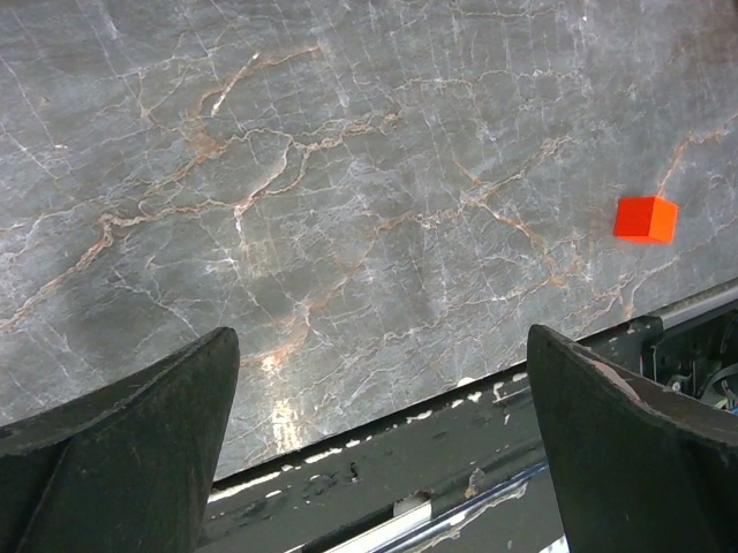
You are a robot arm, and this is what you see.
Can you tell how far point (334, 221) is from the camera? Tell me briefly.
Roughly 22.6 centimeters.
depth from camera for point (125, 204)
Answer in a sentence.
It's roughly 18.7 centimeters from the lens.
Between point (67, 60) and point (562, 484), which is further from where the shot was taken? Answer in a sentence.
It would be point (67, 60).
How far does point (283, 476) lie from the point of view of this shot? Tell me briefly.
Maybe 22.1 centimeters.
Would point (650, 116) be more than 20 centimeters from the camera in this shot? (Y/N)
Y
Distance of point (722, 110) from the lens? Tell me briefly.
Maybe 36.8 centimeters.
